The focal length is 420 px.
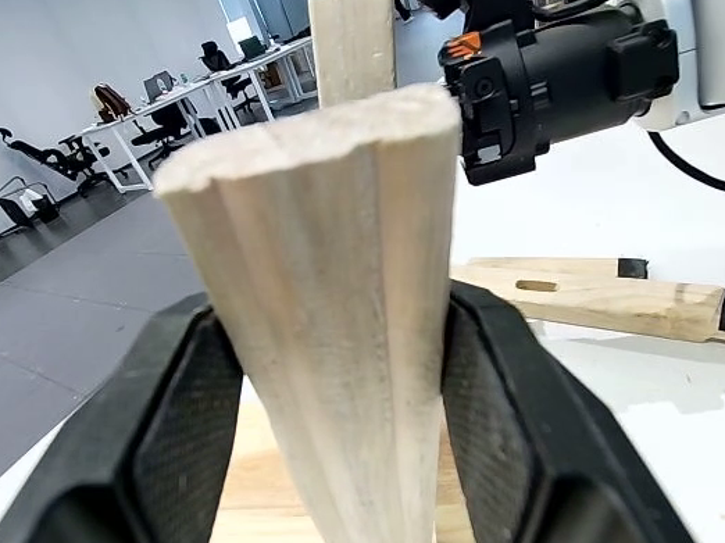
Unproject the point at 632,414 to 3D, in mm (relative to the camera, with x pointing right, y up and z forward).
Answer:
(137, -73, 210)

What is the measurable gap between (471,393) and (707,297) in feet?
0.718

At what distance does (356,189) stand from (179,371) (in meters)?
0.040

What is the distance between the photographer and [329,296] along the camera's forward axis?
7.0cm

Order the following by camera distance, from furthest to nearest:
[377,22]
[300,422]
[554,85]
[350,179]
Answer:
[554,85] → [377,22] → [300,422] → [350,179]

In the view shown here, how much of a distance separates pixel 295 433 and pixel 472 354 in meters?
0.046

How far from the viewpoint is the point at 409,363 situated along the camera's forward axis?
81mm

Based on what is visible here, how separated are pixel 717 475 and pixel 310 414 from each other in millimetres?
196

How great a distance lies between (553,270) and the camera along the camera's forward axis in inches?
11.57

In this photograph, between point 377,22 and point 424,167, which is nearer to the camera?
point 424,167

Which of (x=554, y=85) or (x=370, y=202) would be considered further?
(x=554, y=85)

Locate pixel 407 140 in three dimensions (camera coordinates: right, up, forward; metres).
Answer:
(0.006, 0.019, 0.061)

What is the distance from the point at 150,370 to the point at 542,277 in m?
0.245

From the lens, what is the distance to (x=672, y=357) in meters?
0.230

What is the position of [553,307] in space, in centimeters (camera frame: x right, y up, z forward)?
(11.1, -2.1, 24.2)

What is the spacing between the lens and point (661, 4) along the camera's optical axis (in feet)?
0.589

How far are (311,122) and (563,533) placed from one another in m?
0.070

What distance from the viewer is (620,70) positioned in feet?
0.591

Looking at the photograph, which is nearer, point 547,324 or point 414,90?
point 414,90

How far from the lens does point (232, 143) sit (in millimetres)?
68

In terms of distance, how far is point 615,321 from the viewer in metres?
0.231

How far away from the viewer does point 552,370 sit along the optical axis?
0.206ft

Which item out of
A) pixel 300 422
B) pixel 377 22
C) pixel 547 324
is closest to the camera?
pixel 300 422
